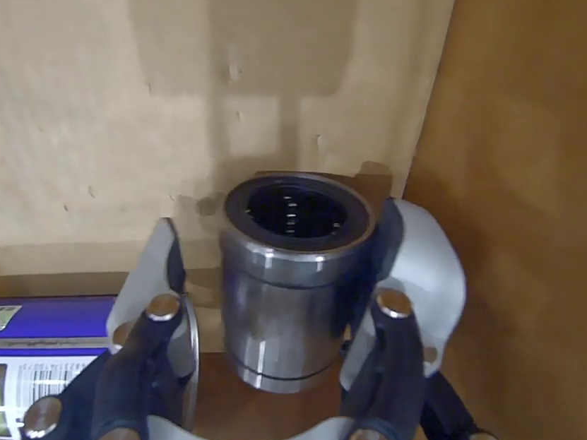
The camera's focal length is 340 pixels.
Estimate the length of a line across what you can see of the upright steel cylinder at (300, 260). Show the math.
Physical size ≈ 8.0 cm
Opposite edges: (295, 392), (304, 173)
Size in pixels = sqrt((304 - 295)^2 + (392 - 173)^2) = 219 px
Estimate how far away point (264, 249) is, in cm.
9.4
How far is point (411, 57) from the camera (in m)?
0.11
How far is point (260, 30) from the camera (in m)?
0.10
